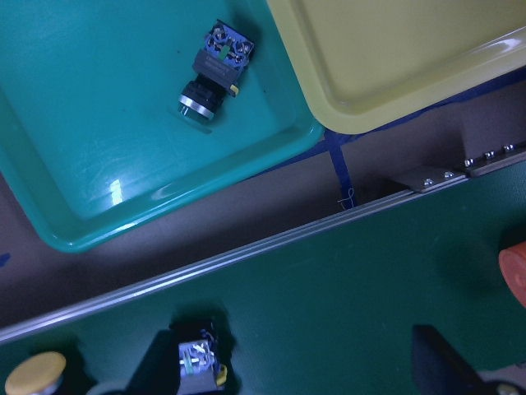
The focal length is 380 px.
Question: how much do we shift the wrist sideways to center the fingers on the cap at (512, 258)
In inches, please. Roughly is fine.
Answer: Best guess: 6 in to the right.

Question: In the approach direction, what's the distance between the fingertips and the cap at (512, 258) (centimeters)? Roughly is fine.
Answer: Roughly 9 cm ahead of the tips.

